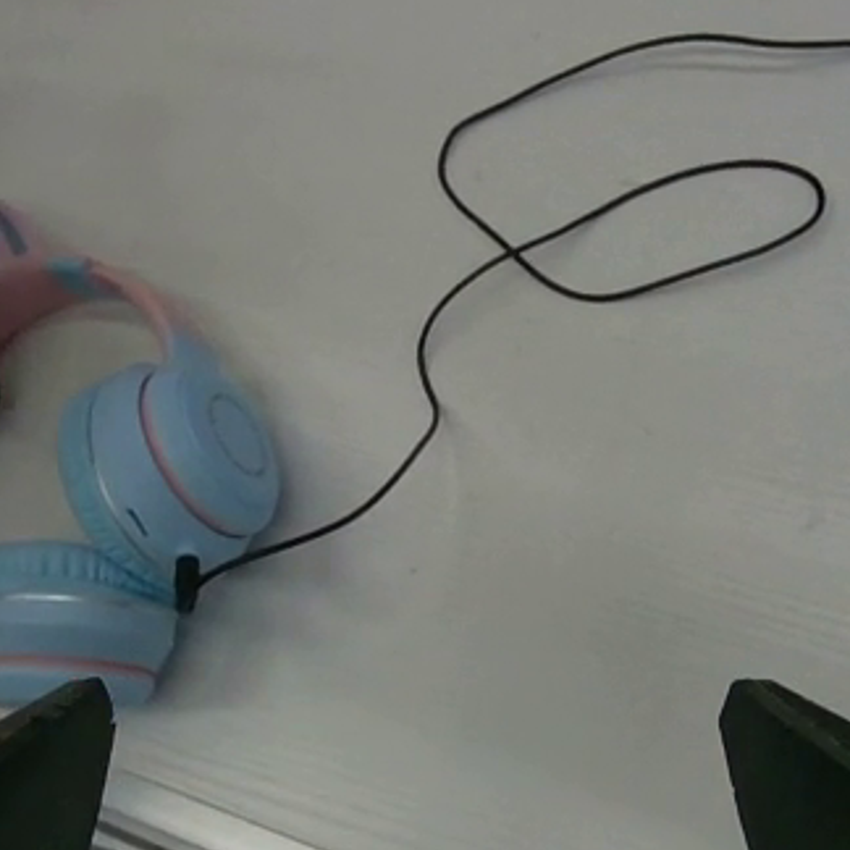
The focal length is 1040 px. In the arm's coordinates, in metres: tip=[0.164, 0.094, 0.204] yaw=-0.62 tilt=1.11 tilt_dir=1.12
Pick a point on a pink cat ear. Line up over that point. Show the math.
Pink cat ear: pixel (9, 234)
Going straight down, the gripper lands at: (629, 755)
Offset right in the image ~ -0.258 m
Offset up in the image ~ 0.231 m
Image right, in the arm's axes = (cos(yaw), sin(yaw)) = (cos(-0.62), sin(-0.62)) = (0.814, -0.581)
Image up, in the arm's axes = (-sin(yaw), cos(yaw)) = (0.581, 0.814)
Move = offset right * image right + offset up * image up = -0.258 * (0.814, -0.581) + 0.231 * (0.581, 0.814) = (-0.076, 0.338) m
New position = tip + move = (0.164, 0.094) + (-0.076, 0.338) = (0.088, 0.432) m
Length of the move = sqrt((-0.076)**2 + 0.338**2) = 0.346 m
Lined up to begin with (within 0.02 m)? 0.346 >= 0.02, so no
